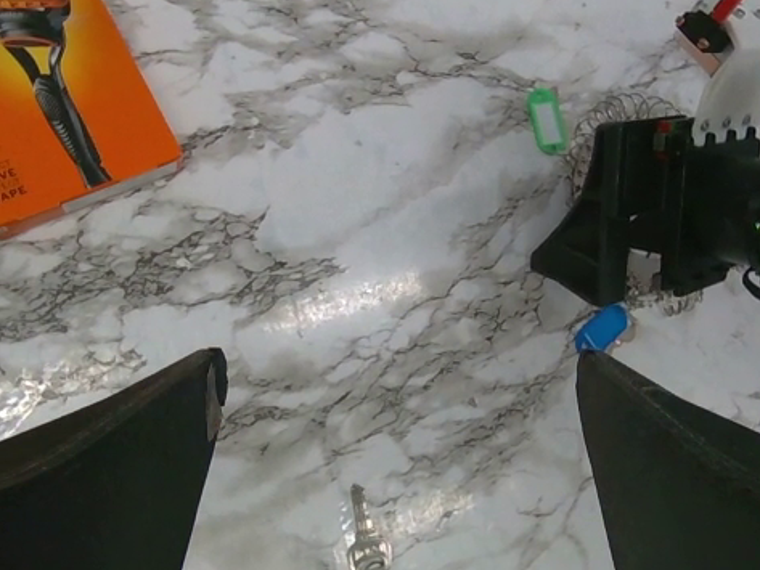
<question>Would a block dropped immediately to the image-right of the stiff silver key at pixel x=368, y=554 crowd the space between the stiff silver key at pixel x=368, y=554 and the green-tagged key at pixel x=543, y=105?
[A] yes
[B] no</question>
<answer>A</answer>
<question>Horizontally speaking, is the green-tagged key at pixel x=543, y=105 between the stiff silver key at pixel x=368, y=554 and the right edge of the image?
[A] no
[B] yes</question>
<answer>B</answer>
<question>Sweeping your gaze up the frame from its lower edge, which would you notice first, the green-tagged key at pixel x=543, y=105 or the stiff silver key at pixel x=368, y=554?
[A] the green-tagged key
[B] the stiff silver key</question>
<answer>B</answer>
